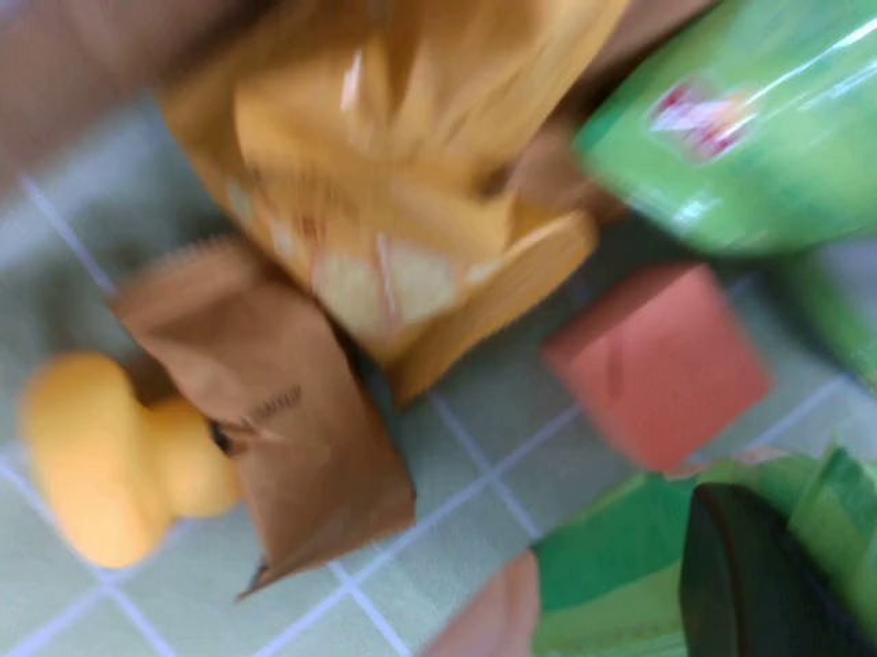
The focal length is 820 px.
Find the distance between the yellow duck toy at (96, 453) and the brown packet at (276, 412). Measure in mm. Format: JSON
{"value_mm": 40}
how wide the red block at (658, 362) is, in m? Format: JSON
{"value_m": 0.044}
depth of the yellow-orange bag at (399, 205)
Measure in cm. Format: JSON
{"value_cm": 18.0}
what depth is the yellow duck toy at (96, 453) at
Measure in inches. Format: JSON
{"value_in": 7.4}
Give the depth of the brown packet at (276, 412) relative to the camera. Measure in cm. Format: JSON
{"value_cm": 19.1}
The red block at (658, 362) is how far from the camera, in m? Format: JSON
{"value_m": 0.207}
